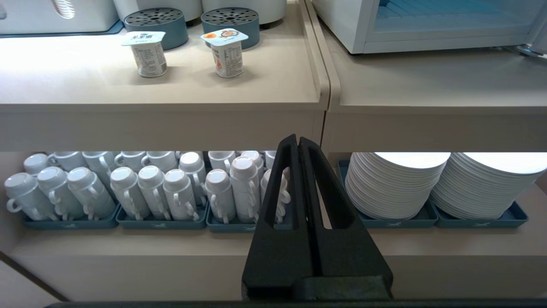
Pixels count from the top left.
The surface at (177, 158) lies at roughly 83.3 centimeters from the camera.
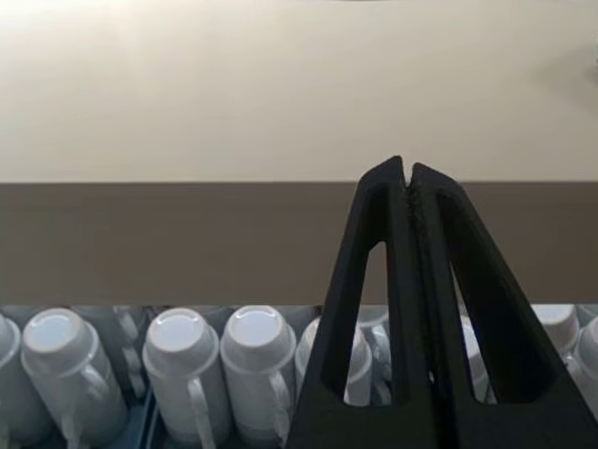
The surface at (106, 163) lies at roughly 37.1 centimeters from the camera.
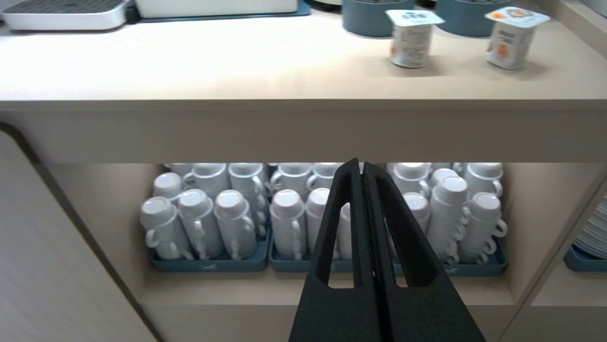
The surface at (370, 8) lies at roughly 58.8 centimeters from the camera.
